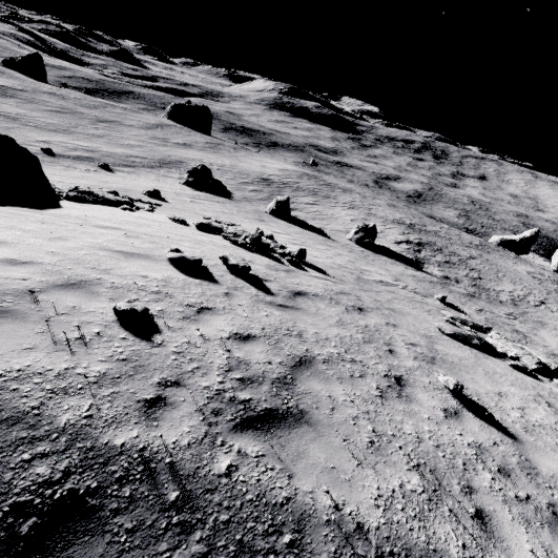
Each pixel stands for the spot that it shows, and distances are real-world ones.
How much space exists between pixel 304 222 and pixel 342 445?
31.4 metres

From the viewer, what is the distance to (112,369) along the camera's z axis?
13.1 feet

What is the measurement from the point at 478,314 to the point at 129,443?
22875 mm

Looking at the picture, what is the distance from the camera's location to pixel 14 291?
4.84 meters

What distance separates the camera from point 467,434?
224 inches

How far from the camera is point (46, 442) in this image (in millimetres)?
2925

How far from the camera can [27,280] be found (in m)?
5.29

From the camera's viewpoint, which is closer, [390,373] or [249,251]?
[390,373]

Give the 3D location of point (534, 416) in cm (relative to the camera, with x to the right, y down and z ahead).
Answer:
(547, 296, 722)

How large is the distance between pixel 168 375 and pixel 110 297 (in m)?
2.03

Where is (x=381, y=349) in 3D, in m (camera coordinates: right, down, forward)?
(2.43, 1.67, 7.95)

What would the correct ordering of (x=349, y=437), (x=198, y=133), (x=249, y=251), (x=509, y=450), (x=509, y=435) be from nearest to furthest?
1. (x=349, y=437)
2. (x=509, y=450)
3. (x=509, y=435)
4. (x=249, y=251)
5. (x=198, y=133)

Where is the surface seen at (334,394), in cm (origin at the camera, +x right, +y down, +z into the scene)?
(89, 185, 533)

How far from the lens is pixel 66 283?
18.4ft

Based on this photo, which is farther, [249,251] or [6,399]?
[249,251]

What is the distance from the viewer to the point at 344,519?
328 cm

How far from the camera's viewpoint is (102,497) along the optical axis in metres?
2.74

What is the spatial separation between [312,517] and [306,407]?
162cm

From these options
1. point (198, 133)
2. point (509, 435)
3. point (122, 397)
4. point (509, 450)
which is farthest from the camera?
point (198, 133)

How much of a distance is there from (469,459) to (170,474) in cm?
443

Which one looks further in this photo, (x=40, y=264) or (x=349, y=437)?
(x=40, y=264)

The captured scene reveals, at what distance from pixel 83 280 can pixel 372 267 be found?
20.9 m

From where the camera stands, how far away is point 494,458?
528 cm
